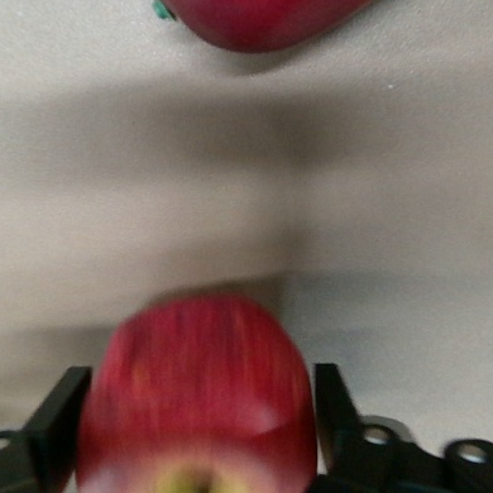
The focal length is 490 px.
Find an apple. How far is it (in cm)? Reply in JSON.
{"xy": [199, 403], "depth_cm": 11.7}
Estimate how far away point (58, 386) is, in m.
0.14
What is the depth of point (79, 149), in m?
0.15
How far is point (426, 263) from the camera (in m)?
0.16
